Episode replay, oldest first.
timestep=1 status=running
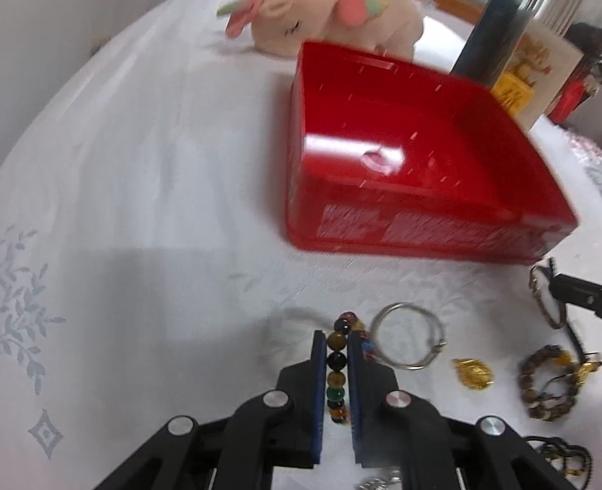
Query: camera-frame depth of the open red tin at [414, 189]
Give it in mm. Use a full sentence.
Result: The camera depth at the open red tin at [414, 189] is 162 millimeters.
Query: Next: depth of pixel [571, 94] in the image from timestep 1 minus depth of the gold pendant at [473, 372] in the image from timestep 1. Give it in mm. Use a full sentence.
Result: The depth gap between the gold pendant at [473, 372] in the image from timestep 1 and the farther pixel [571, 94] in the image from timestep 1 is 1230 millimeters.
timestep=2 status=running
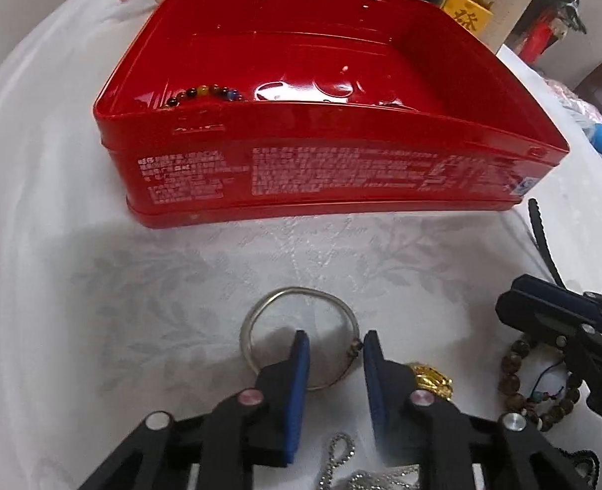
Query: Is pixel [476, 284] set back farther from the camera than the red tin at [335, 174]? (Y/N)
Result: Y
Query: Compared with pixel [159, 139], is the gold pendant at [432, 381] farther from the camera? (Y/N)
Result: Y
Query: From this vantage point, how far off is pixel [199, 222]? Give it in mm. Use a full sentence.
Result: The camera depth at pixel [199, 222] is 142 millimeters.
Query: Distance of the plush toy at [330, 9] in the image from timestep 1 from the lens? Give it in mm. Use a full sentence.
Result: The z-distance from the camera to the plush toy at [330, 9] in the image from timestep 1 is 312 millimeters.
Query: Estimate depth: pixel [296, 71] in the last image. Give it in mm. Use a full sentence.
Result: In camera coordinates, pixel [296, 71] in the last image has a depth of 222 millimeters.
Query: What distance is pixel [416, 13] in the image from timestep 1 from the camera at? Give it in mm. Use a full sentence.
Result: The distance from the camera to pixel [416, 13] in the image from timestep 1 is 352 millimeters.
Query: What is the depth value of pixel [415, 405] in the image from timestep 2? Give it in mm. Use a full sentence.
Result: The distance between the lens and pixel [415, 405] in the image from timestep 2 is 68 millimeters.
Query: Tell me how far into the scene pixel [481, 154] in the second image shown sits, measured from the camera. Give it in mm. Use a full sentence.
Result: The photo places pixel [481, 154] in the second image shown at a depth of 126 millimeters.
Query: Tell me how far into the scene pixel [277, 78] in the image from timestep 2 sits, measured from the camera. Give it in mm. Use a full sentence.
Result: The camera sees pixel [277, 78] in the image from timestep 2 at a depth of 213 millimeters.
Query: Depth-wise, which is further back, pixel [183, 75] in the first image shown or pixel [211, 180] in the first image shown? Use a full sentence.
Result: For pixel [183, 75] in the first image shown versus pixel [211, 180] in the first image shown, the deeper object is pixel [183, 75] in the first image shown.
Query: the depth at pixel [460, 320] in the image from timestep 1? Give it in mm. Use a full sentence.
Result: Pixel [460, 320] in the image from timestep 1 sits 196 millimeters from the camera.
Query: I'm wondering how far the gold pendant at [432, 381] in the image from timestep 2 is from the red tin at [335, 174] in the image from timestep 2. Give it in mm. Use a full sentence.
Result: Taking depth into account, the red tin at [335, 174] in the image from timestep 2 and the gold pendant at [432, 381] in the image from timestep 2 are 100 millimeters apart.
